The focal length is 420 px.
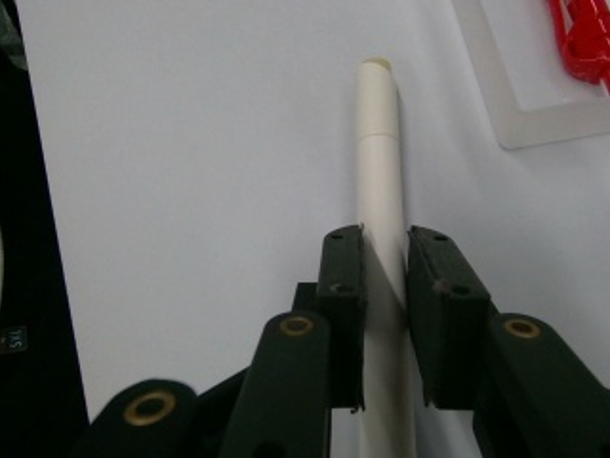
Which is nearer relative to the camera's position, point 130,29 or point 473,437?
point 473,437

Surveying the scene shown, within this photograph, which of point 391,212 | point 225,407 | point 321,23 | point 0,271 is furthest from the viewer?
point 0,271

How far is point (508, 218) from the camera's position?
113 millimetres

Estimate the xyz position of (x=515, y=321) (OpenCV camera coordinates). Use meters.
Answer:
(0.035, 0.015, 0.065)

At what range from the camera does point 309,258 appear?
0.120 m

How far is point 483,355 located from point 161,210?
0.105 metres

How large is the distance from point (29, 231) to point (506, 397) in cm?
27.7

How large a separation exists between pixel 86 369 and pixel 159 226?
0.147 ft

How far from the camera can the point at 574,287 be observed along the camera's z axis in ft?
0.339

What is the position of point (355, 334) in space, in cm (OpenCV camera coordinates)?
(0.9, 1.8, 7.1)

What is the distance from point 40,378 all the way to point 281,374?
0.232m

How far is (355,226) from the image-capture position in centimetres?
9.4

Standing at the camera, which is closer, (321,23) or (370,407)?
(370,407)

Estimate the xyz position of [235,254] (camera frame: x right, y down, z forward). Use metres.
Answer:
(-0.020, 0.008, 0.125)

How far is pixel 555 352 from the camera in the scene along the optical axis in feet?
0.190

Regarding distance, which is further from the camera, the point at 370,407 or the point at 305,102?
the point at 305,102

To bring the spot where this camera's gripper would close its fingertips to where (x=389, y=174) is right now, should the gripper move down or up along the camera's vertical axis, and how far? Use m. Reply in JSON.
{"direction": "up", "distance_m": 0.019}

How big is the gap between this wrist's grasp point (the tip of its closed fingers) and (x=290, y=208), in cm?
3.0

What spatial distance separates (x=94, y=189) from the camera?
0.142 metres

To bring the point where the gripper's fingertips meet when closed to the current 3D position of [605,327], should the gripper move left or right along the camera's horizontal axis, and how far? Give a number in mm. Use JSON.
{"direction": "right", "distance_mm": 58}

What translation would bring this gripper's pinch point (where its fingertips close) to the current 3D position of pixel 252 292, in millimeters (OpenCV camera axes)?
(-34, 12, 9)

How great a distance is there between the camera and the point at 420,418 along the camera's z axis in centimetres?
8.3

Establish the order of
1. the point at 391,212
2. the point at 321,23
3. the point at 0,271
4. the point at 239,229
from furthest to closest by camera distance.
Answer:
the point at 0,271 → the point at 321,23 → the point at 239,229 → the point at 391,212

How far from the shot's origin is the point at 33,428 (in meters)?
0.227

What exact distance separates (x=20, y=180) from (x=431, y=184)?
25.9cm

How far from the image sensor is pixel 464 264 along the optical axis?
7.6 cm

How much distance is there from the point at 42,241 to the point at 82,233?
14.4 cm
